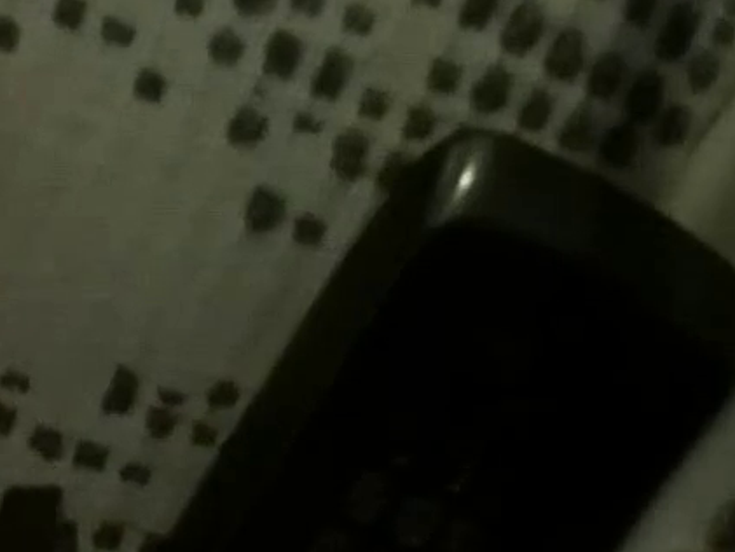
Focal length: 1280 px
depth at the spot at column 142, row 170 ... 0.168m.
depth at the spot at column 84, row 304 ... 0.170m.
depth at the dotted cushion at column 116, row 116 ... 0.166m.
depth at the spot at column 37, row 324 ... 0.169m.
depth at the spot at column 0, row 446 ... 0.172m.
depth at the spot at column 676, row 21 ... 0.180m.
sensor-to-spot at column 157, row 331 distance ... 0.172m.
